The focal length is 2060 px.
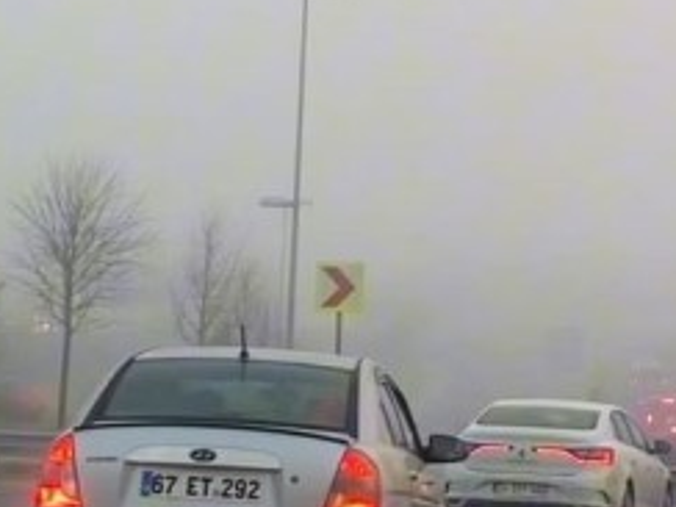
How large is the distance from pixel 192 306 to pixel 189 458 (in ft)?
157

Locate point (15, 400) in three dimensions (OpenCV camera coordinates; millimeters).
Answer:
(-8655, 3931, 56024)

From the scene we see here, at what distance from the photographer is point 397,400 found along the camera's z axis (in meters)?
11.3

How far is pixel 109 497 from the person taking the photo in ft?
30.5

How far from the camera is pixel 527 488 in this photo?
20.9 meters

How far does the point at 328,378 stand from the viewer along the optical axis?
10223 millimetres

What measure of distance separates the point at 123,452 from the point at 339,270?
64.6ft

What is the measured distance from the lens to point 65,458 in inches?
372

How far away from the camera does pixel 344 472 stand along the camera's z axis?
9.41m

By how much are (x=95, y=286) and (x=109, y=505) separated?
39.6 metres

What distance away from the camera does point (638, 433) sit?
23286 mm

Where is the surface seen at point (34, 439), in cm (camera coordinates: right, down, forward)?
(-624, 382, 4300)

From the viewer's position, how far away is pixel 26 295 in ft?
183

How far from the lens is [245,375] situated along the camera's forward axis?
1018 cm

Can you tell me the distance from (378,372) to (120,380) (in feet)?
4.60

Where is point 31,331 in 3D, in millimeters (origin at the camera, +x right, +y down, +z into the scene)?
(-9704, 2447, 66094)
